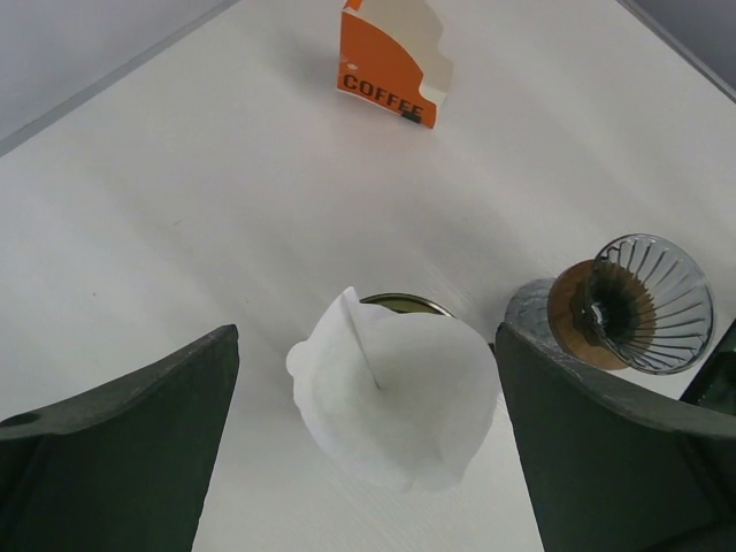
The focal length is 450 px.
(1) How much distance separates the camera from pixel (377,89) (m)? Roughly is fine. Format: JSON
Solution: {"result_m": 0.51}
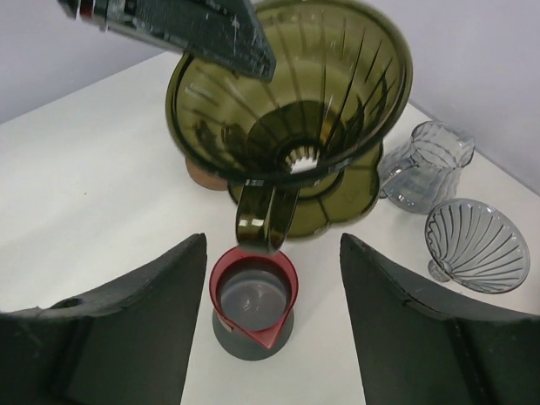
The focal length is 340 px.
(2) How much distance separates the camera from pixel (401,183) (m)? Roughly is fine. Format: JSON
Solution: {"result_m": 0.43}
